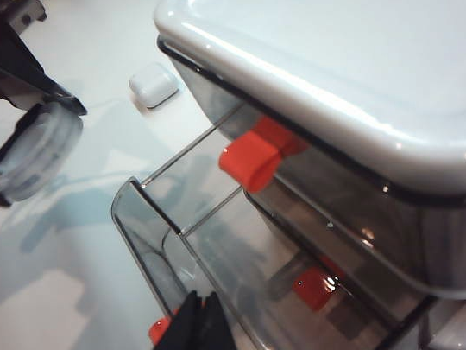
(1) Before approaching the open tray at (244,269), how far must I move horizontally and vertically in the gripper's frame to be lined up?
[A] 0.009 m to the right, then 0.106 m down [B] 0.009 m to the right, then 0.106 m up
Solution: A
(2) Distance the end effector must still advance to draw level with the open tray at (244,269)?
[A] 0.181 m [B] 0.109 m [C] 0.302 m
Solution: B
